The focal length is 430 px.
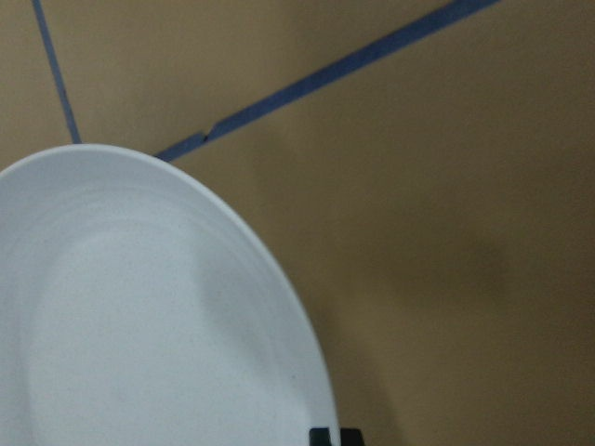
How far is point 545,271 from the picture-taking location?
0.202m

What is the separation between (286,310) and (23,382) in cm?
14.9

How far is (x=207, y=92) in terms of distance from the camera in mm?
282

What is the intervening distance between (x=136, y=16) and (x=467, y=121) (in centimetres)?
23.9

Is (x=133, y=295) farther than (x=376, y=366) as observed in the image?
No

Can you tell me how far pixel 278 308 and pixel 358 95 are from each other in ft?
0.422

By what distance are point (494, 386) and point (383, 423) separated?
0.068m

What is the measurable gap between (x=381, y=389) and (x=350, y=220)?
0.327 ft

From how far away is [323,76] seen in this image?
0.795ft

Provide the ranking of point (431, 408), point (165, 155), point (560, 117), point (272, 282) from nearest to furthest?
1. point (272, 282)
2. point (560, 117)
3. point (431, 408)
4. point (165, 155)

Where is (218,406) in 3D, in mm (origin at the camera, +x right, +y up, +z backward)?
(-34, -77, -180)

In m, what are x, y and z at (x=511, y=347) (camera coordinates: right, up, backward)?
(0.106, -0.063, -0.213)

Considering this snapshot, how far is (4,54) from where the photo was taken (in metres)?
0.383

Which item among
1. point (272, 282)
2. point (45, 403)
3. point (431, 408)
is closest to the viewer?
point (272, 282)

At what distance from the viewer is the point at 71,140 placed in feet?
1.159

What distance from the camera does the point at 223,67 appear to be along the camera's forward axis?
10.79 inches

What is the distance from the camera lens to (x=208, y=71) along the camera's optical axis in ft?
0.919

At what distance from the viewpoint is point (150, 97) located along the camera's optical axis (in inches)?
12.05

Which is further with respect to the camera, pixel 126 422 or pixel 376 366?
pixel 376 366

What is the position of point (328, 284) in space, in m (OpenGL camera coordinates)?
(0.018, -0.038, -0.257)

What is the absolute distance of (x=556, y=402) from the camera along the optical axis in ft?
0.679

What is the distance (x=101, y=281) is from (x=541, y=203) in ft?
0.676
